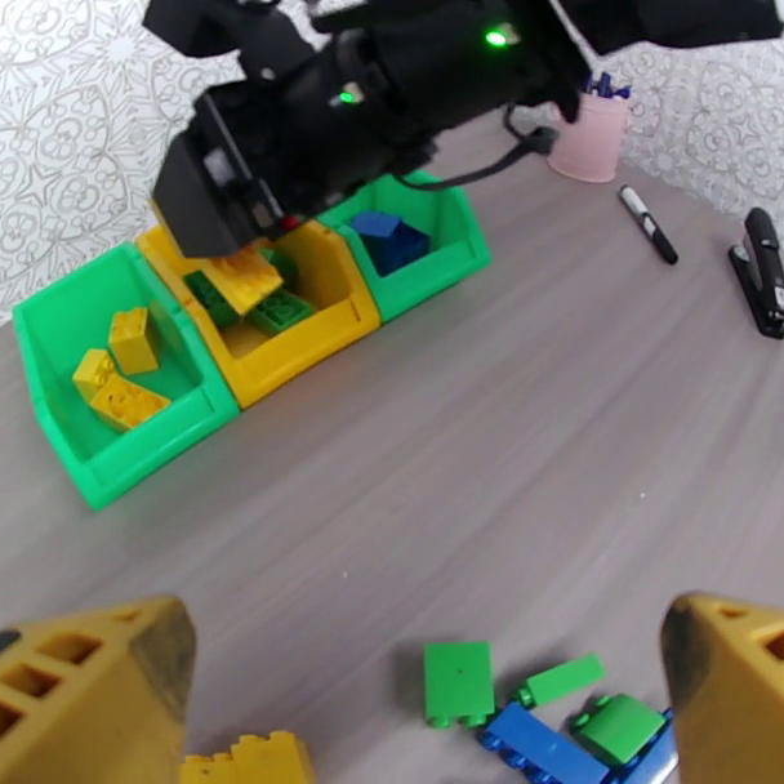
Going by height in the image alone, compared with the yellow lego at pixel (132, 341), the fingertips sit lower.
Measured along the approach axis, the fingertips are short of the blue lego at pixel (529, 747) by 1.5 inches.
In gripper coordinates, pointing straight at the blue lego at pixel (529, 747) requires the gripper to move down.
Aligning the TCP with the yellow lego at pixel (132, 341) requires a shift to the left.
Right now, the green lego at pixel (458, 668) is 6.6 inches from the gripper tips.
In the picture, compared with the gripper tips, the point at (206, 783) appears lower.
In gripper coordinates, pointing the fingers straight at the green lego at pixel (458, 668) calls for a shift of 0.7 inches to the right and 5.7 inches down.
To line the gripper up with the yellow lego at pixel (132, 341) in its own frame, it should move 8.4 inches to the left and 2.4 inches down.
